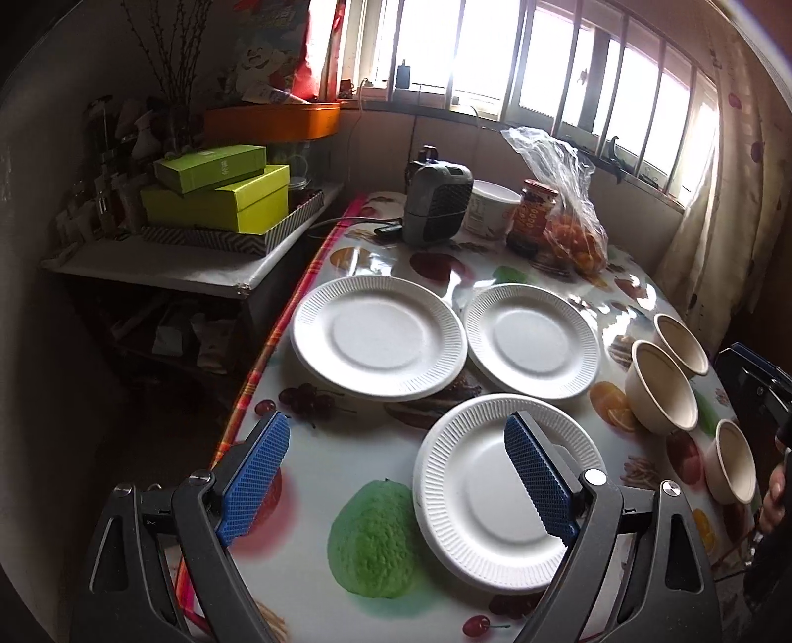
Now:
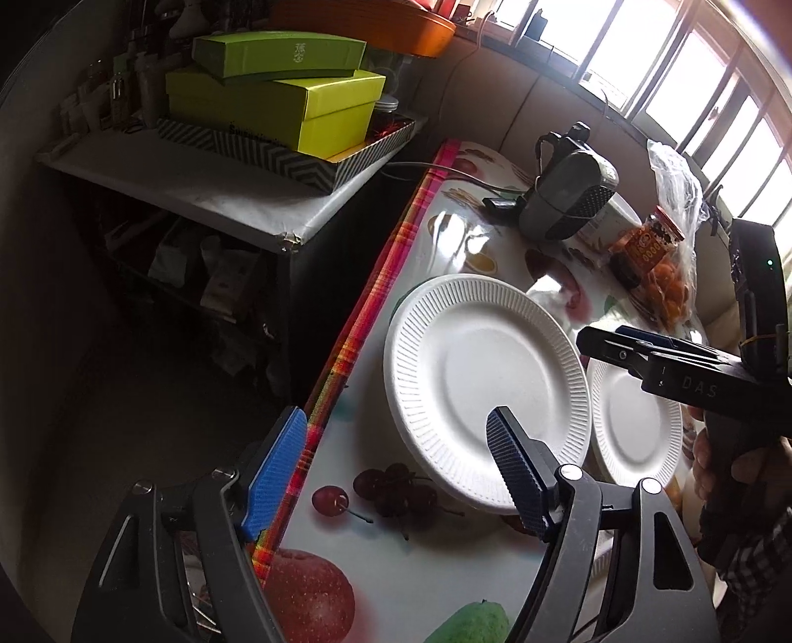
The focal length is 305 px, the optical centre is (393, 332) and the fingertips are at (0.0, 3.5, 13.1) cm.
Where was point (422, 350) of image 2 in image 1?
[316, 322]
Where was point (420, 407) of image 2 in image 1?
[317, 351]
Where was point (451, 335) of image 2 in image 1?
[338, 312]
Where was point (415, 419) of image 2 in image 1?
[314, 359]
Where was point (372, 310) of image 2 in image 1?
[290, 312]
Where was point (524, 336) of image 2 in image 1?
[399, 303]
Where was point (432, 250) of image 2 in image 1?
[332, 272]
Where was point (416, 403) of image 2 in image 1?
[313, 350]
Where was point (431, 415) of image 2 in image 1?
[322, 352]
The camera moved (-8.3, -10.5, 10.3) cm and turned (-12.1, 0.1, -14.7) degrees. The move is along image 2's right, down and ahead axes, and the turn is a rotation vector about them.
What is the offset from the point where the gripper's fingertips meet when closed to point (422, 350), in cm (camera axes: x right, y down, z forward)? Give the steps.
Same point in image 1: (316, 322)
Lens distortion: small
With the camera's turn undone = (316, 322) rotated by (12.1, -0.1, 14.7) degrees = (326, 236)
Shift in y = 236 − 350 = -114 px
Pixels from centre = 236 − 332 = -96 px
Depth = (focal length × move down − pixels from centre × move ahead) / shift = (305 × (-10.5) − (-96) × 10.3) / (-114) = (-3202.5 − (-988.8)) / (-114) = -2213.7 / (-114) = 19.4 cm
Right of the camera = (x − centre x) × depth / focal length = (422 − 393) × 19.4 / 305 = 1.8 cm
Down from the camera = (y − centre y) × depth / focal length = (350 − 332) × 19.4 / 305 = 1.1 cm
From the fingertips = (right, down, depth) − fingertips = (1.8, 1.1, 19.4) − (0.0, 3.5, 13.1) = (1.8, -2.4, 6.3) cm
Between the fingers? no
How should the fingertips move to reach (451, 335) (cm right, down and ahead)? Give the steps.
Same point in image 1: (338, 312)
Lens distortion: small
With the camera's turn undone = (338, 312) rotated by (12.1, -0.1, 14.7) degrees = (351, 232)
Shift in y = 232 − 335 = -103 px
Pixels from centre = 232 − 332 = -100 px
Depth = (focal length × move down − pixels from centre × move ahead) / shift = (305 × (-10.5) − (-100) × 10.3) / (-103) = (-3202.5 − (-1030)) / (-103) = -2172.5 / (-103) = 21.1 cm
Right of the camera = (x − centre x) × depth / focal length = (451 − 393) × 21.1 / 305 = 4.0 cm
Down from the camera = (y − centre y) × depth / focal length = (335 − 332) × 21.1 / 305 = 0.2 cm
From the fingertips = (right, down, depth) − fingertips = (4.0, 0.2, 21.1) − (0.0, 3.5, 13.1) = (4.0, -3.3, 8.0) cm
Between the fingers? no
